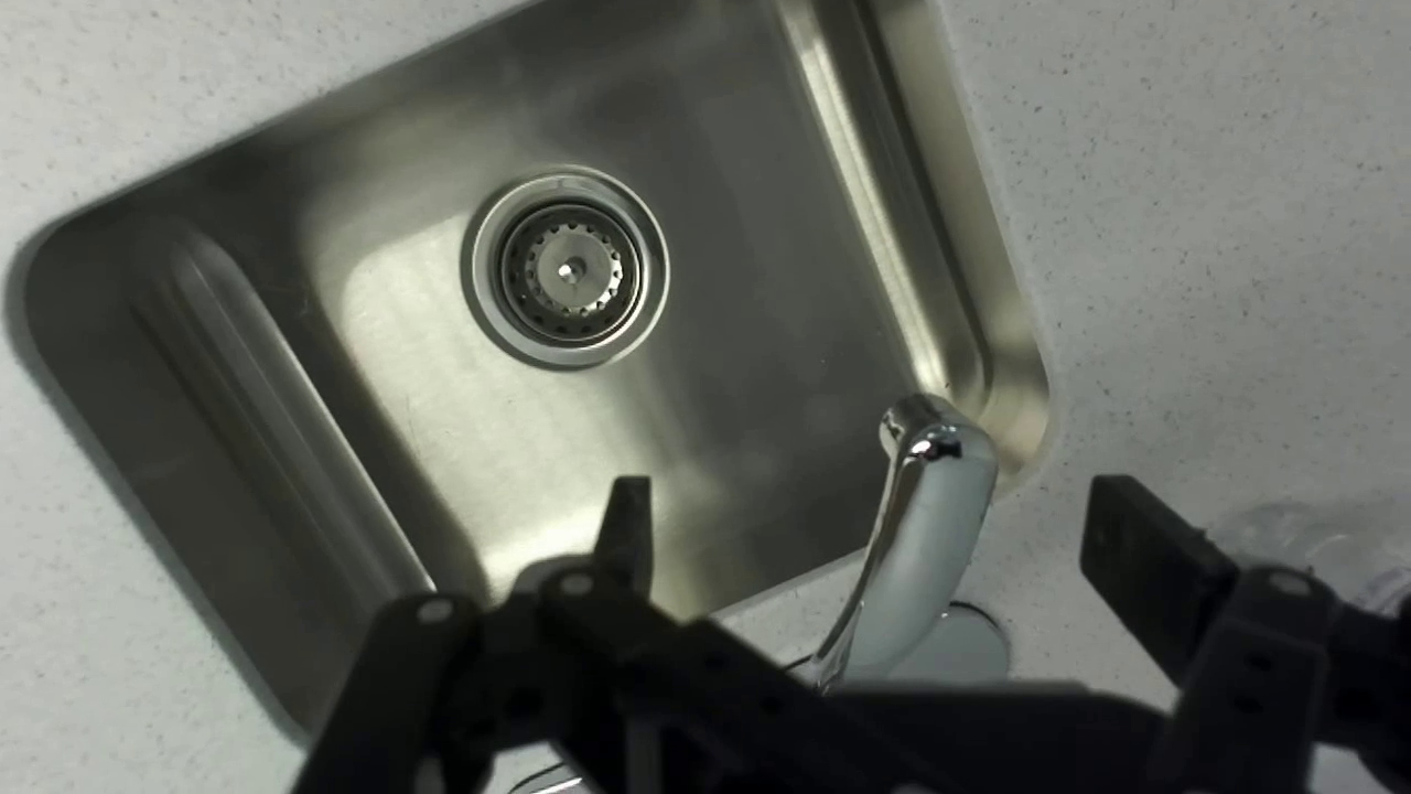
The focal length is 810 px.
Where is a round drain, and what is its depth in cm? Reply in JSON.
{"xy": [566, 251], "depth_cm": 49.0}
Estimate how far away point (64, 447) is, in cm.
32.5
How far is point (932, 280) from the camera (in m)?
0.46
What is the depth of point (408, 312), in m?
0.48
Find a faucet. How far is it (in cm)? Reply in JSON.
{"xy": [904, 635], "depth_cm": 26.5}
